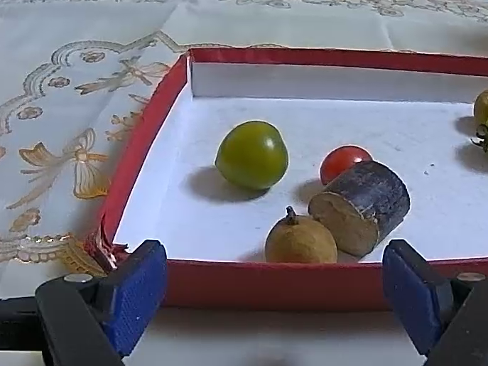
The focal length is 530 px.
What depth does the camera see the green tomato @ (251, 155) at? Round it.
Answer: 0.26 metres
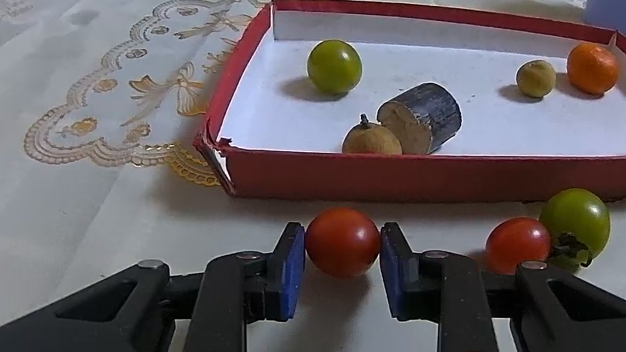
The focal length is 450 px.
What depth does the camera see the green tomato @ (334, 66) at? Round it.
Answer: 0.28 metres
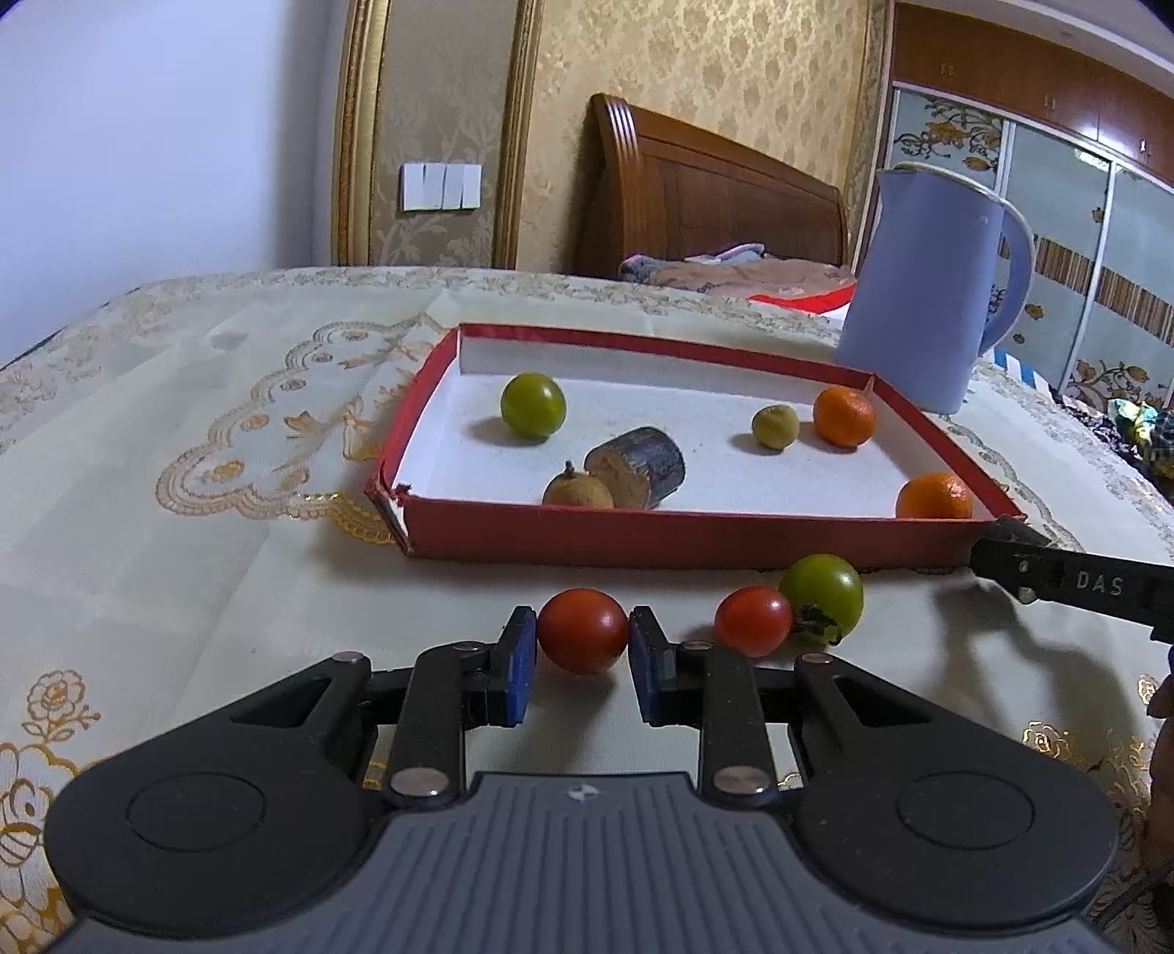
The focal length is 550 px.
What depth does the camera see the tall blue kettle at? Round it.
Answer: 0.43 metres
